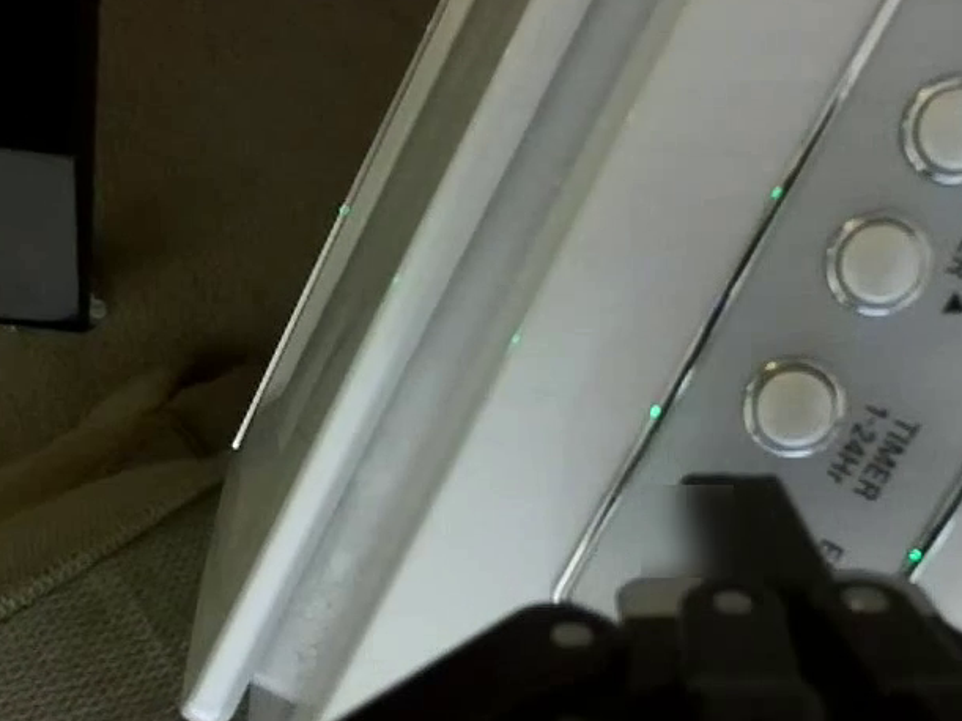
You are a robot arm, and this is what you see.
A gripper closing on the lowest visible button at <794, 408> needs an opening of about 15 millimeters.
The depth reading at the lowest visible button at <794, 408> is 182 millimeters.
